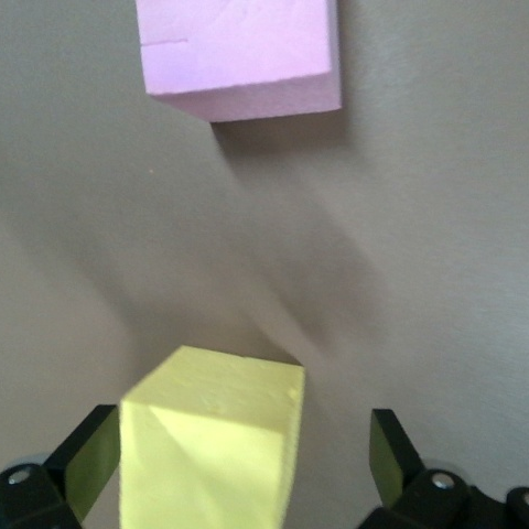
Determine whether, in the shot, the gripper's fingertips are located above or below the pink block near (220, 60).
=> below
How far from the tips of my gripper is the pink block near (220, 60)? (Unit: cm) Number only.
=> 13.1
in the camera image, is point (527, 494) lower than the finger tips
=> yes
